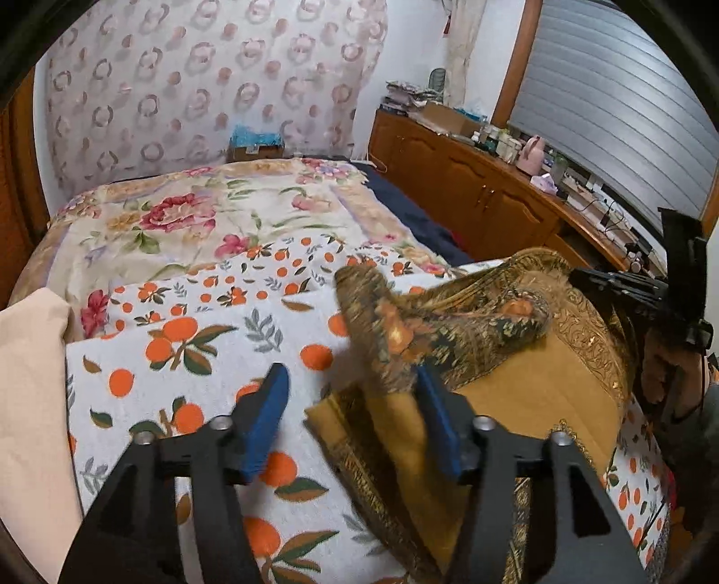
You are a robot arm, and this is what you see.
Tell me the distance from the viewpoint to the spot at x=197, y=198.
Roughly 756 mm.
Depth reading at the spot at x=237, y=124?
Roughly 1365 mm.
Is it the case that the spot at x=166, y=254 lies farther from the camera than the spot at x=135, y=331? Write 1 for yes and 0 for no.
1
